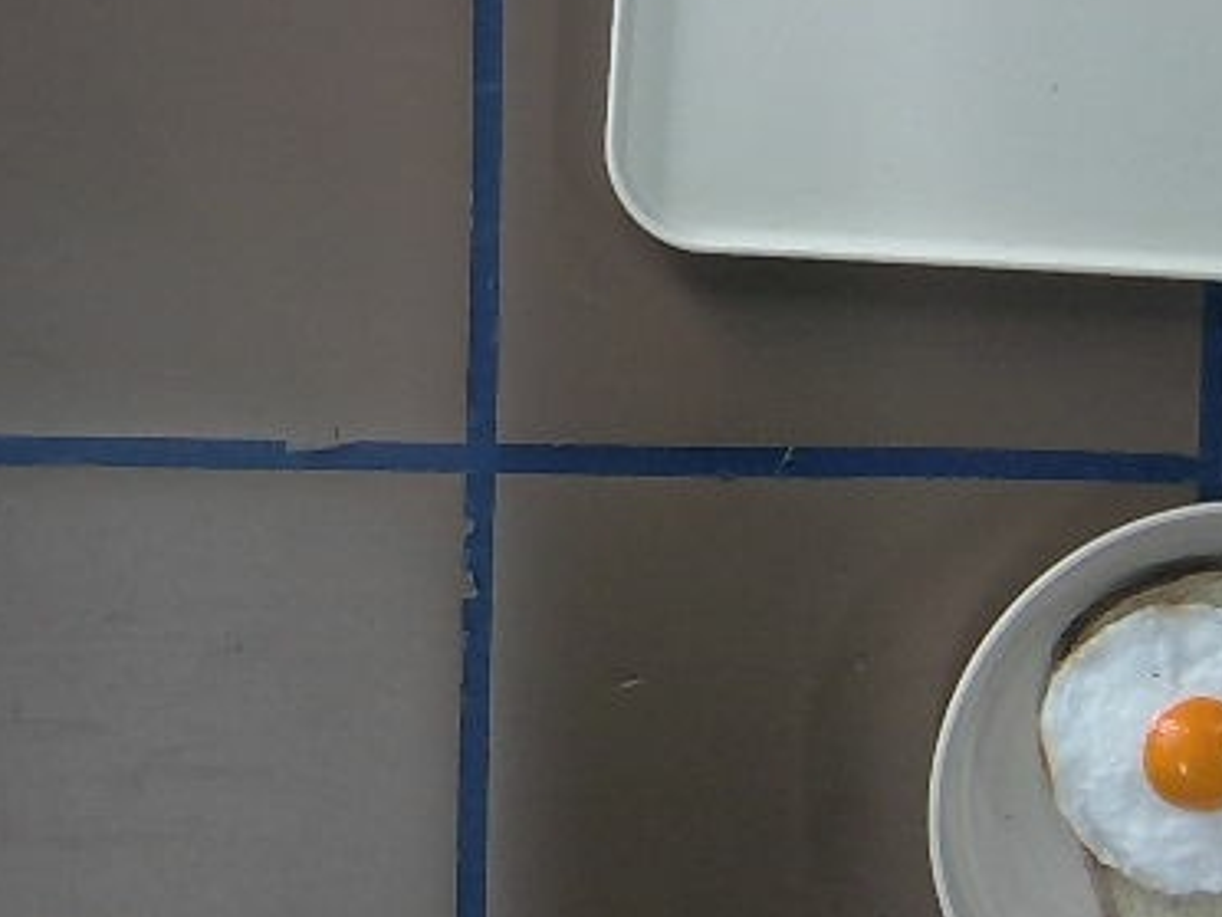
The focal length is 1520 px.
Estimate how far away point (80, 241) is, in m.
0.503
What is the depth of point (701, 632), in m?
0.504
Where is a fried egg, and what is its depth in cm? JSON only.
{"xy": [1187, 724], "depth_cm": 47.2}
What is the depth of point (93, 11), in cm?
50.0
